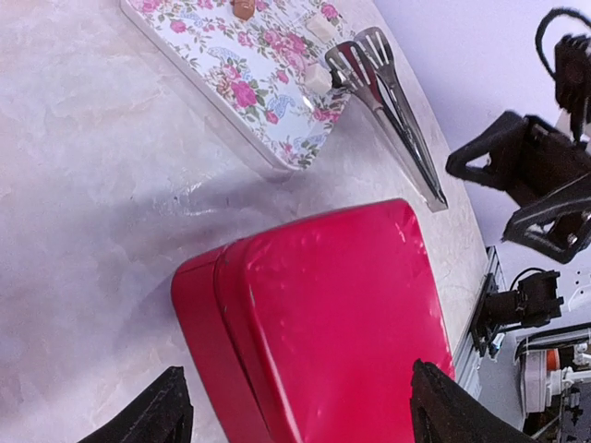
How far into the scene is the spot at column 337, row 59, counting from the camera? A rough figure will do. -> 12 inches
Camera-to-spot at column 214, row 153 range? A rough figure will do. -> 8 inches
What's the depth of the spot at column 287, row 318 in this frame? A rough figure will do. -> 5 inches
